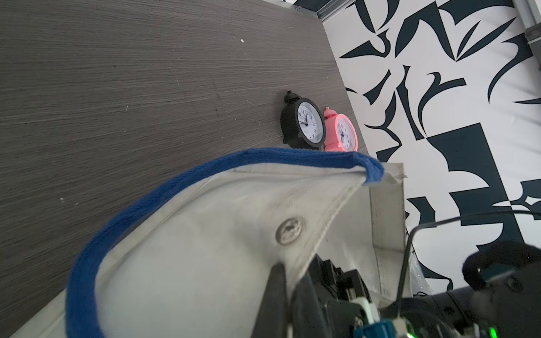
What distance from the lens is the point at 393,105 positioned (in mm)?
736

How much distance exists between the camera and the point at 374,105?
776 millimetres

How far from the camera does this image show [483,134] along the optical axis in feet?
2.012

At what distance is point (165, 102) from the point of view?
1.129ft

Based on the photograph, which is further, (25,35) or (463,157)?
(463,157)

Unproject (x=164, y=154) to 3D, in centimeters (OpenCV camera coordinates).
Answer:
(-13.6, -1.9, 33.1)

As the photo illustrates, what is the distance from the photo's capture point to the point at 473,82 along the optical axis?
594 millimetres

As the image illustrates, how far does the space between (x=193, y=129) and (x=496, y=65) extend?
71.5 centimetres

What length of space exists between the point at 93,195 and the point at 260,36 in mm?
419

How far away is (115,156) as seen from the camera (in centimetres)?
29.2

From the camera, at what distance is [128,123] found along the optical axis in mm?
307

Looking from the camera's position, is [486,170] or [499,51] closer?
[499,51]

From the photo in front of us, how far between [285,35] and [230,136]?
0.338 m

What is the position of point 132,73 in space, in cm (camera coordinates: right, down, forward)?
(-17.9, -11.8, 32.2)

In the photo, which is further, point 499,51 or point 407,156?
point 407,156

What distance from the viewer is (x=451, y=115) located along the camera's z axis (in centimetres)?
64.6

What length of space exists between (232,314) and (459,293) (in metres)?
0.159

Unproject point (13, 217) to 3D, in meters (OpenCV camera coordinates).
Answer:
(-0.221, 0.037, 0.232)

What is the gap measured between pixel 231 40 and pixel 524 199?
78.5 centimetres

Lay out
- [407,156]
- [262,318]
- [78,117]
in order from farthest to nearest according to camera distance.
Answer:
[407,156] → [78,117] → [262,318]

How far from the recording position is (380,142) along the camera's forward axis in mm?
796

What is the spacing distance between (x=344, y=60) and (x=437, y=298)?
76.7cm

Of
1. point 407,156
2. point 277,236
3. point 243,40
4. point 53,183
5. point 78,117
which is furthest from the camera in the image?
point 407,156
